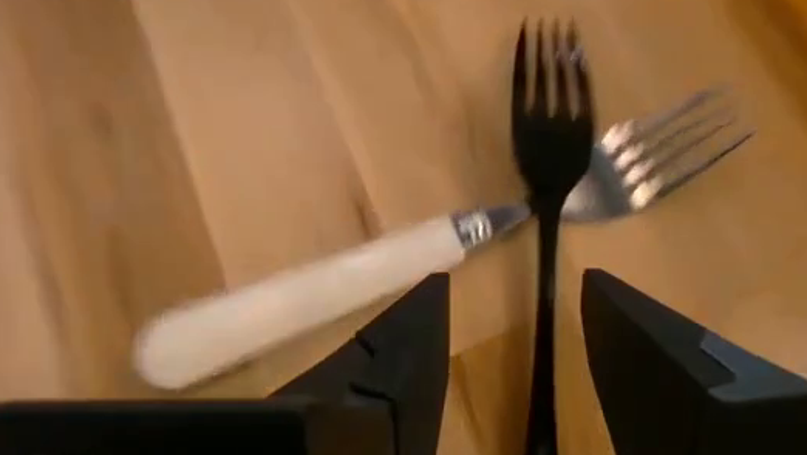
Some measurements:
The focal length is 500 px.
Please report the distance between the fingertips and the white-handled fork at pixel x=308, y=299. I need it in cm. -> 5.4 centimeters.
